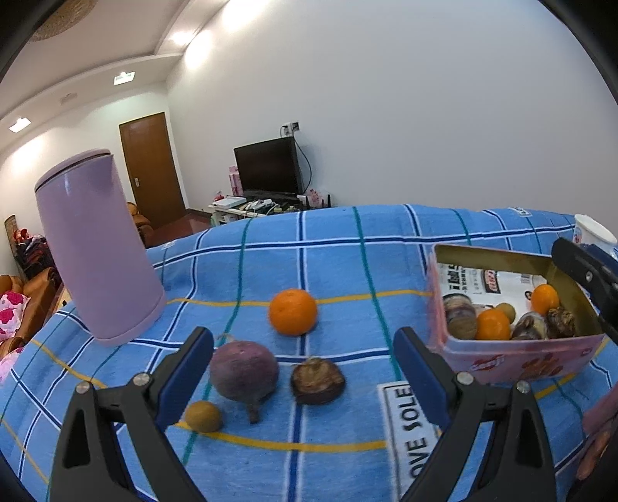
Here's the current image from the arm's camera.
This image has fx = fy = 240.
Which edge of the photo, left or right, is the small yellow-brown fruit at (204, 416) nearer to?
1. left
2. right
1
If this photo were turned upside down, would the dark brown fruit at (318, 381) show up to the right or left of the small yellow-brown fruit at (204, 416)?
1. left
2. right
1
